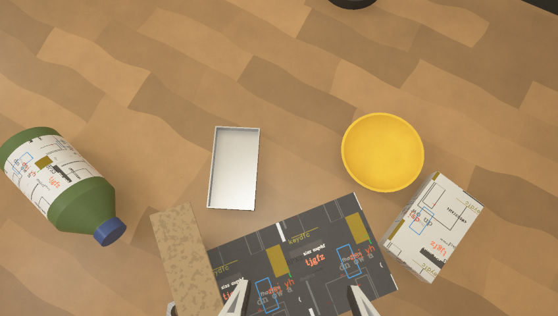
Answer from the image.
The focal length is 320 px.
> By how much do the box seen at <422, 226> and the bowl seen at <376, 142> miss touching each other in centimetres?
1.3
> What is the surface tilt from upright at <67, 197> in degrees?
83
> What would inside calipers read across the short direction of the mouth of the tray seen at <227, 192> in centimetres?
5.2
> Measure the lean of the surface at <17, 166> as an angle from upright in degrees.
73
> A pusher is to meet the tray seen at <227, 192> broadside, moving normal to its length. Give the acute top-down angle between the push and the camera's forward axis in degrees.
87
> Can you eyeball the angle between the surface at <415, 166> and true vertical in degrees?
37
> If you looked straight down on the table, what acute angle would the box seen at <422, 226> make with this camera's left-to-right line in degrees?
50
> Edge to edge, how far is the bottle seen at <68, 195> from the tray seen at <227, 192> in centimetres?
8.7
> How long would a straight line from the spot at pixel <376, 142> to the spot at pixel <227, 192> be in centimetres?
19.2
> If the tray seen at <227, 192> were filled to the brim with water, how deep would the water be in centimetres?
1.0
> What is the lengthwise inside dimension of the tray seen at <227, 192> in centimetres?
9.7
